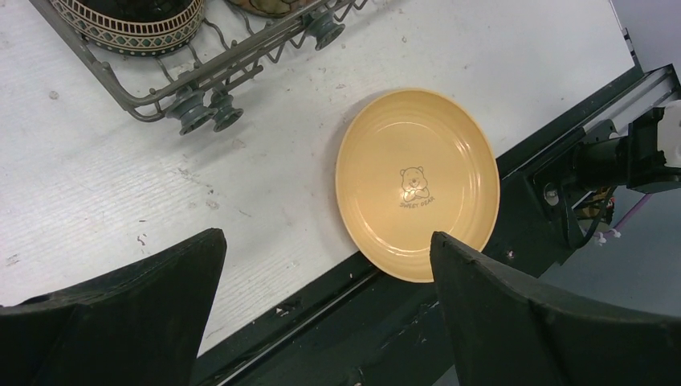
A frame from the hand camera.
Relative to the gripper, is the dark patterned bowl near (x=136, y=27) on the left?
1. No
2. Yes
2

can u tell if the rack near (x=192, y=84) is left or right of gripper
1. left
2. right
1

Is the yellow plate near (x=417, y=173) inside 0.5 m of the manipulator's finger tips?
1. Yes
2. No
1

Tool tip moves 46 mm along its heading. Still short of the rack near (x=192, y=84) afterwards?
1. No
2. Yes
2

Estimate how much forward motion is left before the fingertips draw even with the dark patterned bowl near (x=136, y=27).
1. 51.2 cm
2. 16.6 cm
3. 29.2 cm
2

